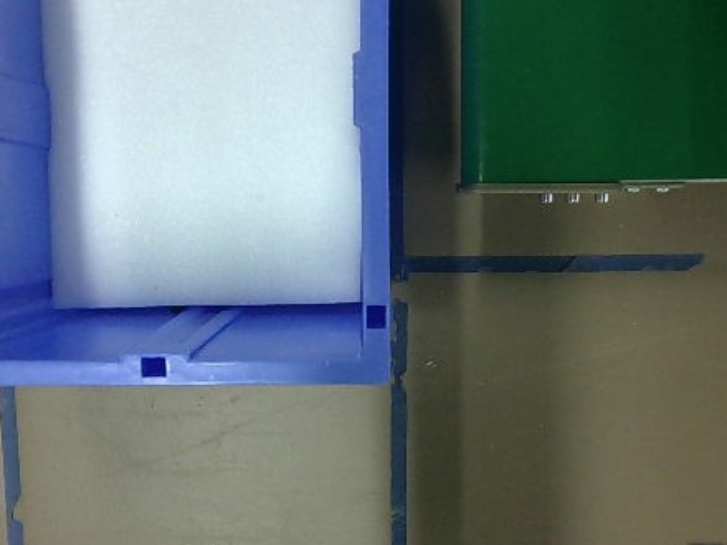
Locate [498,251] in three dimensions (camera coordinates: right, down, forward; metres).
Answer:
(0.081, -0.012, 0.457)

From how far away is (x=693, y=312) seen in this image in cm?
45.7

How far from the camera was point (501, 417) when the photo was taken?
0.468 meters

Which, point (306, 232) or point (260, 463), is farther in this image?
point (260, 463)

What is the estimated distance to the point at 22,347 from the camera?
35.6cm

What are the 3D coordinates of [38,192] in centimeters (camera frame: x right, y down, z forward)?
(-17.3, -4.3, 41.4)

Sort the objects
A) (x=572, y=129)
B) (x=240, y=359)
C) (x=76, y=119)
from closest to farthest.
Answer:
(x=240, y=359), (x=572, y=129), (x=76, y=119)

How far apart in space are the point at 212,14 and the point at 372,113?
0.149 m

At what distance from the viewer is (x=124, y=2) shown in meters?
0.416

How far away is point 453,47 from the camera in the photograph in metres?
0.445

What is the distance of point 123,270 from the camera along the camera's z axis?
1.406ft

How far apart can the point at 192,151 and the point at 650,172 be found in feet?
0.790

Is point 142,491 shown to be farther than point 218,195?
Yes

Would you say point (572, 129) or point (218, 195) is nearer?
point (572, 129)

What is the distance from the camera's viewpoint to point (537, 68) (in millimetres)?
378

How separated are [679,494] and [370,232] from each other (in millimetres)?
290

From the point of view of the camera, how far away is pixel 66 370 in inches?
12.97

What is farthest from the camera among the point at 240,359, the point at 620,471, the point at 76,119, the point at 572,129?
the point at 620,471

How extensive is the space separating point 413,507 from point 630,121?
264 mm

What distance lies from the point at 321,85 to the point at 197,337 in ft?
0.503

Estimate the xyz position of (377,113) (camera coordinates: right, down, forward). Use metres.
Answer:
(0.006, -0.066, 0.318)

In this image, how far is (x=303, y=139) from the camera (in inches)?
16.54

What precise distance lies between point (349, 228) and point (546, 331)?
13.8 centimetres
